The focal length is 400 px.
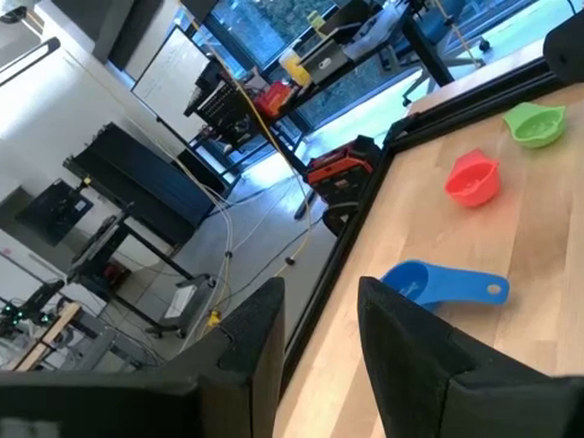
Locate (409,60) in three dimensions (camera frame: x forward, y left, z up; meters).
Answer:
(2.564, -0.757, 1.028)

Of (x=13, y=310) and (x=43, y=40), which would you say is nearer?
(x=13, y=310)

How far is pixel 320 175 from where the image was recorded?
7.777ft

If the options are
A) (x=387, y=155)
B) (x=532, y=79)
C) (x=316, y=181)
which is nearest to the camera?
(x=532, y=79)

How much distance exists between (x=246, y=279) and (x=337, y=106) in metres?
1.868

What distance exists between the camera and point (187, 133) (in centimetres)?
423.1

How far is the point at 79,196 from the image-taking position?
2.891 meters

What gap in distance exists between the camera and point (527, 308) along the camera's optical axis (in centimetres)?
33.9

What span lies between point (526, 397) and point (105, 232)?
10.849 feet

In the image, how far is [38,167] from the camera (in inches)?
157.96

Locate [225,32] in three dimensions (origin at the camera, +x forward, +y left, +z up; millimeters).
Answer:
(3697, 628, 1760)

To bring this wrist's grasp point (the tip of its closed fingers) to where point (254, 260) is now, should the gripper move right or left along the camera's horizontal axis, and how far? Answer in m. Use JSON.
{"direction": "left", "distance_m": 0.302}

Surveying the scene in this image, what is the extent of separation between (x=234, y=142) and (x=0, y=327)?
88.82 inches

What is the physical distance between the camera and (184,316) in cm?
311.5

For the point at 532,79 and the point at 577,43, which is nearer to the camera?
the point at 577,43

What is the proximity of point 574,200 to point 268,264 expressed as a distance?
8.369ft

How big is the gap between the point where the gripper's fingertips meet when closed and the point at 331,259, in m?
0.491

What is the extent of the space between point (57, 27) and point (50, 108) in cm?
82.0

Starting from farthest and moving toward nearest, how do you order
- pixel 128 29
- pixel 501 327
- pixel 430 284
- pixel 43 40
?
pixel 128 29
pixel 43 40
pixel 430 284
pixel 501 327

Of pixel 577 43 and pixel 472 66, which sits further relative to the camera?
pixel 472 66

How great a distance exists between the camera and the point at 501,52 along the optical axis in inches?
97.10

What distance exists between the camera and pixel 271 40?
11.841 feet

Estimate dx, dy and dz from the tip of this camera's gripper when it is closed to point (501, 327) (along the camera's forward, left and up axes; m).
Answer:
(0.234, -0.175, -0.075)

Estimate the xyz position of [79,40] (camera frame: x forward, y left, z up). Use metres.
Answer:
(4.045, 2.222, 1.864)

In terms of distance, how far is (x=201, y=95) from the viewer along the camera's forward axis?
93.81 inches

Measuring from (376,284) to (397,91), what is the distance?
135.13 inches

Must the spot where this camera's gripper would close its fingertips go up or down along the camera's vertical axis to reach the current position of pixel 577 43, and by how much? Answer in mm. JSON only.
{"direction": "up", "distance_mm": 116}
